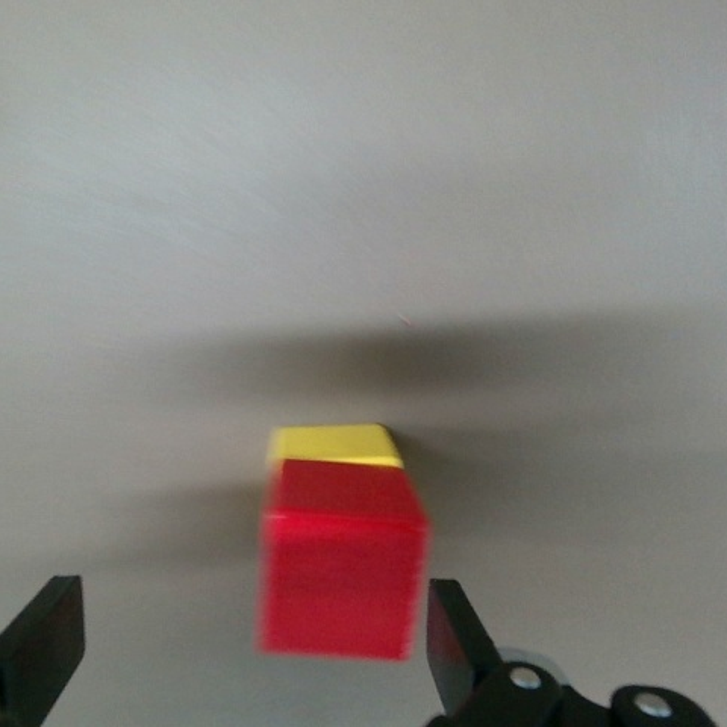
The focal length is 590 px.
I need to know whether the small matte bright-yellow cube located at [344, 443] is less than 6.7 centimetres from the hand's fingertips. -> No.
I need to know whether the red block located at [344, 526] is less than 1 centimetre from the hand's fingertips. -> No.
